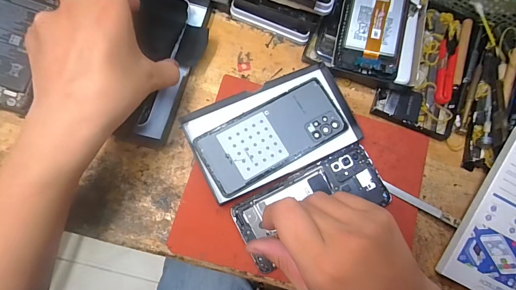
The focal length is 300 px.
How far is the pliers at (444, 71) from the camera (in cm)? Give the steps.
Edges: (449, 28), (440, 105)
Physical size parallel to the image plane ≈ 9.7 cm
Apparent size = sqrt((449 - 440)^2 + (105 - 28)^2) = 78 px
Distance from the camera = focal length * physical size / apparent size = 300 * 9.7 / 78 = 37.3 cm
